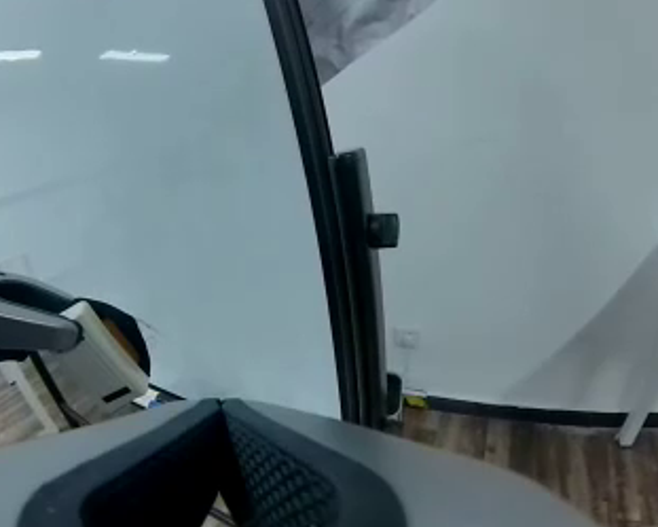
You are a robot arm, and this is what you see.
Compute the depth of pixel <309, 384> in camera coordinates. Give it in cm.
31.2 cm
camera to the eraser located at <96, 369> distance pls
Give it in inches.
9.0 in
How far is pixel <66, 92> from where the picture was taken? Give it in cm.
26.3 cm
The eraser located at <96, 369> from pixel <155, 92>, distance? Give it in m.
0.265 m
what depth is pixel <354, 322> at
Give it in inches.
9.6 in
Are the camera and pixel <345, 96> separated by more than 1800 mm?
no
